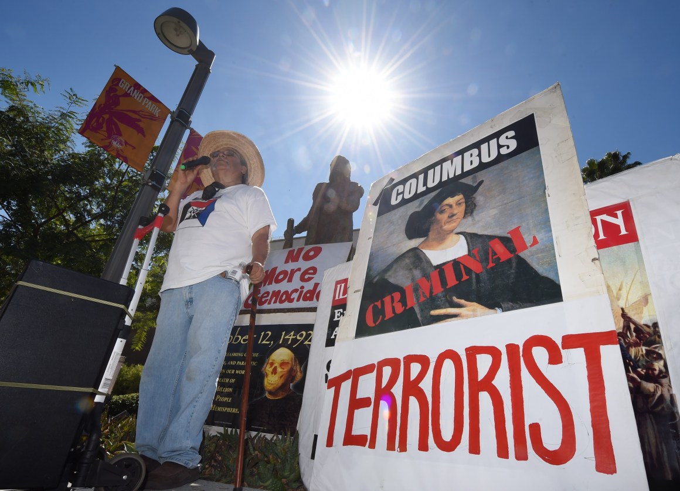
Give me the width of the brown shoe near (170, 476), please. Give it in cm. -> about 11 cm
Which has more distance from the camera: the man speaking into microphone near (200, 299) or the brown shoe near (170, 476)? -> the man speaking into microphone
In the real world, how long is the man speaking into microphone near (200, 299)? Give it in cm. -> about 174 cm
